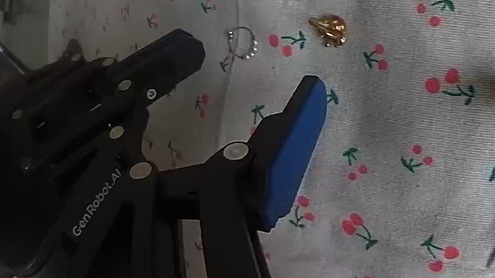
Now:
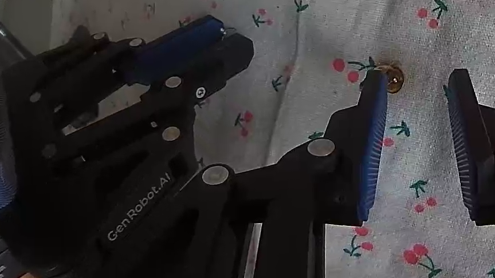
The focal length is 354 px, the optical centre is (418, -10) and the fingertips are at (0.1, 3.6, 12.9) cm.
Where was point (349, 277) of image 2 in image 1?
[297, 249]
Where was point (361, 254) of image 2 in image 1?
[304, 225]
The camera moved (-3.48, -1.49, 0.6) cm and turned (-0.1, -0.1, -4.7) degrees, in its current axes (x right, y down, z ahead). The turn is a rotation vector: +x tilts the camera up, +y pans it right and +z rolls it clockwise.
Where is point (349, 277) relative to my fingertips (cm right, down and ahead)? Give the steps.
Match in image 1: (297, 249)
Lens distortion: too large to triangulate
Depth ≈ 12.0 cm
Right of the camera ≈ -3.1 cm
Down from the camera ≈ 13.1 cm
Offset = (right, down, depth) - fingertips = (-3.1, 13.1, 12.0) - (0.1, 3.6, 12.9) = (-3.2, 9.5, -0.9) cm
Is that point where the fingertips would close? no
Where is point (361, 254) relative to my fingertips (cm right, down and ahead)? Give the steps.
Match in image 1: (304, 225)
Lens distortion: too large to triangulate
Depth ≈ 12.4 cm
Right of the camera ≈ -2.6 cm
Down from the camera ≈ 11.7 cm
Offset = (right, down, depth) - fingertips = (-2.6, 11.7, 12.4) - (0.1, 3.6, 12.9) = (-2.7, 8.1, -0.5) cm
Is that point where the fingertips would close? no
